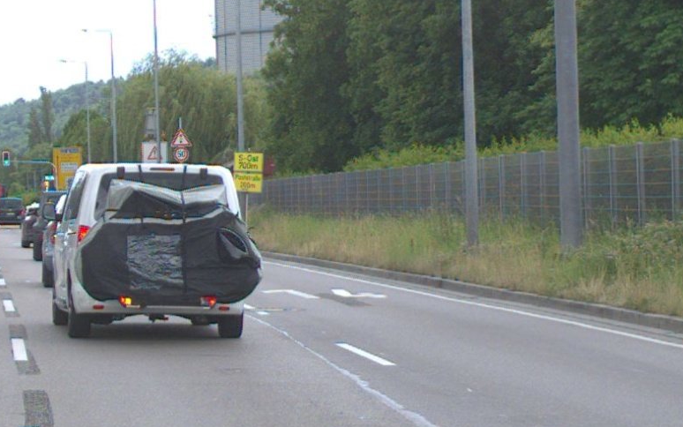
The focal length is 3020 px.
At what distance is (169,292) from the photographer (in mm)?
29731

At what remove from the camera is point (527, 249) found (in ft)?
167

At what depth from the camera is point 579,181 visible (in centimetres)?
5549

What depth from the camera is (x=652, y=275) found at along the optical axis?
126ft

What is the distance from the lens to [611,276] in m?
41.4

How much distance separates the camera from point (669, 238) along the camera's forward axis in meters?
42.3
